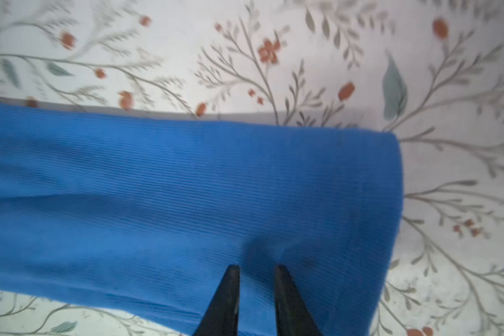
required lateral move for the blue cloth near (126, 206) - Left.
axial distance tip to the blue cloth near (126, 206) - 3 centimetres.
